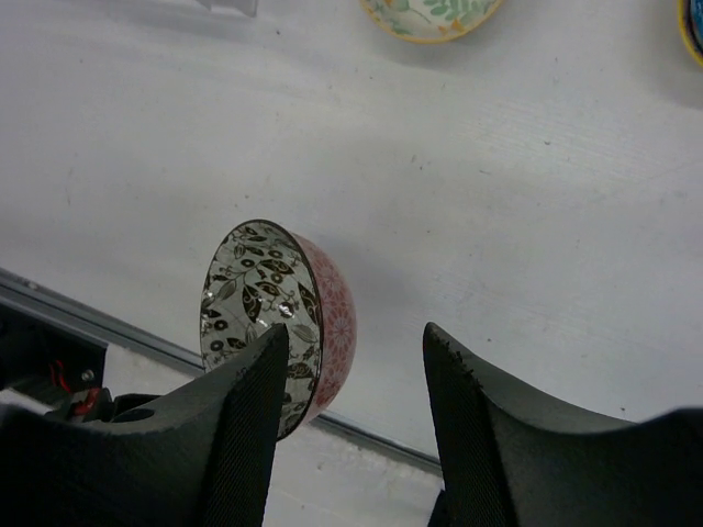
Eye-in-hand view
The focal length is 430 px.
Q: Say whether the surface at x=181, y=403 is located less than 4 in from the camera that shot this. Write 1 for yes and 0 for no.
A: 1
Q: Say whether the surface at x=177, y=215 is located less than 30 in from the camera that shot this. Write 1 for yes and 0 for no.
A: 1
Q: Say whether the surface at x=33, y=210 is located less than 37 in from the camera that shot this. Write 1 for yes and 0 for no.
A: 1
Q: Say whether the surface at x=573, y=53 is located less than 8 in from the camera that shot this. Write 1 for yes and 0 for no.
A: 0
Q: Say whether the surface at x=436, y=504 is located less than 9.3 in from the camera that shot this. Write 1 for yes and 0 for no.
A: 0
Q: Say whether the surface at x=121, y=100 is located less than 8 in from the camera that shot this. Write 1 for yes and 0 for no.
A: 0
